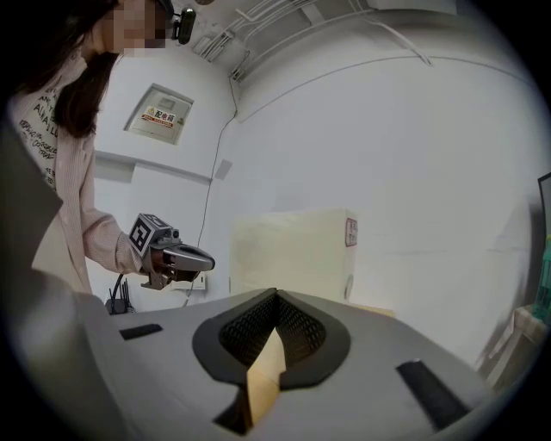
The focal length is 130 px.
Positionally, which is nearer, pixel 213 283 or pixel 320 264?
pixel 320 264

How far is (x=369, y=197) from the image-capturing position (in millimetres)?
454

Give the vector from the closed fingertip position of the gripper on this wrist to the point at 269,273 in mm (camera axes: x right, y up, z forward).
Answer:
(-3, -19, 66)

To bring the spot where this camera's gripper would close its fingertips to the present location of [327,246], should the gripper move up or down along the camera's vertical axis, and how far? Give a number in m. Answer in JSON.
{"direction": "up", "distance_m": 0.029}

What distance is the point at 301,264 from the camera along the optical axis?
13.7cm

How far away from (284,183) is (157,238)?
626 mm

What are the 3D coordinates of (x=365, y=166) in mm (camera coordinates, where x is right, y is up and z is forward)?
(376, 232, 464)

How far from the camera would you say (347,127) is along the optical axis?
0.505m

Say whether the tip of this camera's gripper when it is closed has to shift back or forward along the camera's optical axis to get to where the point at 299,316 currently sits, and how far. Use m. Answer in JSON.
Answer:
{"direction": "back", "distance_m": 0.029}

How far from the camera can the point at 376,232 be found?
43.4cm

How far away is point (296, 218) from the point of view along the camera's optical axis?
146mm

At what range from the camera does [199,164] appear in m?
0.922

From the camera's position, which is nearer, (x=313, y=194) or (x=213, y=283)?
(x=313, y=194)

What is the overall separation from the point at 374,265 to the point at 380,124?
0.618m

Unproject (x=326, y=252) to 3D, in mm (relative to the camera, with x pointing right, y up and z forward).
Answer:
(49, -30, 120)

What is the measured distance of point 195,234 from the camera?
3.183 feet

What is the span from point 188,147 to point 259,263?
1.159 m

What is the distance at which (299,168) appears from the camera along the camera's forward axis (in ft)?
2.164

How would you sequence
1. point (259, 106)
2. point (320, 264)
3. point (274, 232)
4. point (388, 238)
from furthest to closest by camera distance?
point (259, 106)
point (388, 238)
point (274, 232)
point (320, 264)

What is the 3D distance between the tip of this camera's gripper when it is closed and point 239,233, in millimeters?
144

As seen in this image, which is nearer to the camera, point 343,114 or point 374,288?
point 374,288

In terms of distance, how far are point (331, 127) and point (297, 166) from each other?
280 millimetres

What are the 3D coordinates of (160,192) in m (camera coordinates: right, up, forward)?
(-0.854, 0.213, 0.758)

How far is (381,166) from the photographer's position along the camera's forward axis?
42.3cm

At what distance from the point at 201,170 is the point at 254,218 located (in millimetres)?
1022

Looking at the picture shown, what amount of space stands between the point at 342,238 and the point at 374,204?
0.473 meters

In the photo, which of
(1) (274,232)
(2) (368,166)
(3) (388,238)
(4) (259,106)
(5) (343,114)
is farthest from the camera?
(4) (259,106)
